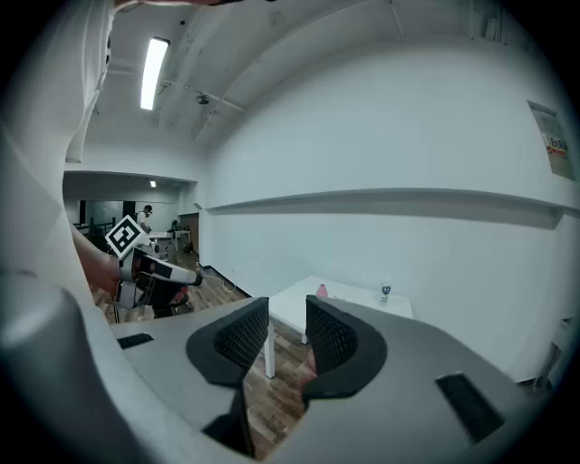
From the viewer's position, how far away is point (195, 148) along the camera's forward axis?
2675mm

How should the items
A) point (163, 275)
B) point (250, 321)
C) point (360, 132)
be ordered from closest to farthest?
point (250, 321) → point (163, 275) → point (360, 132)

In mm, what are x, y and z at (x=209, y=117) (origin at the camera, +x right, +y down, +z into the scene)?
(-1375, -1962, 1817)

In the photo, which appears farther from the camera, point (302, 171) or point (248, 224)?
point (248, 224)

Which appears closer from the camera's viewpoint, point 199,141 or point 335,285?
point 335,285

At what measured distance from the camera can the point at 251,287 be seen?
196.7cm

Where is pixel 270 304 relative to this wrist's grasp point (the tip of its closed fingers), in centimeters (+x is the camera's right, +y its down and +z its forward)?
(-9.8, 38.5, 64.1)

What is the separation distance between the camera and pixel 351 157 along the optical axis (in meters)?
0.866

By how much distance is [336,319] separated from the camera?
0.074 meters

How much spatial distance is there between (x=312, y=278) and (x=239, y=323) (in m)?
1.152

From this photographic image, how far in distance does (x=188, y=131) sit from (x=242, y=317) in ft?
13.567

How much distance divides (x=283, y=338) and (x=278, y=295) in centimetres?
83.6

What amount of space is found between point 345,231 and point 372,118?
882 millimetres

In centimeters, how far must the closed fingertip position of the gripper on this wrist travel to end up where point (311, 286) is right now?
97.2

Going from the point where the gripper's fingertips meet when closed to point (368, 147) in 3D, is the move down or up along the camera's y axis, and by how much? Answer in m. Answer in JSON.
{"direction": "up", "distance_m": 0.613}

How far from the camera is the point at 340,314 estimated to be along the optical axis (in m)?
0.076

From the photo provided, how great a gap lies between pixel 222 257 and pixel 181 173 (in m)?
2.116

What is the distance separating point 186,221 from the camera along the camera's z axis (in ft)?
16.513

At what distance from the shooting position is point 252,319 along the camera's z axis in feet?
0.286

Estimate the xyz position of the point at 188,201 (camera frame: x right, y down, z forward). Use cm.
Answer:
(-345.1, -96.8, 413.2)

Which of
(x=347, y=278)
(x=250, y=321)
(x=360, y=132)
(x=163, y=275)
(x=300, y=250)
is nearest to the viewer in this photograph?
(x=250, y=321)

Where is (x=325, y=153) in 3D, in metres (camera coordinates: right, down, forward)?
(0.296, -0.603, 0.994)

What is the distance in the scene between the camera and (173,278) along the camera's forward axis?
0.614 ft

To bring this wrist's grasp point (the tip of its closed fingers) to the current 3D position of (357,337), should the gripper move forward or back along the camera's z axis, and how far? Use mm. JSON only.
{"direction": "back", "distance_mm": 52}

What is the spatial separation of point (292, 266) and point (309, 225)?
485 millimetres

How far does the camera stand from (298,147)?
1166 millimetres

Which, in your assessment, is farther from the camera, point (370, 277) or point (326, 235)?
point (326, 235)
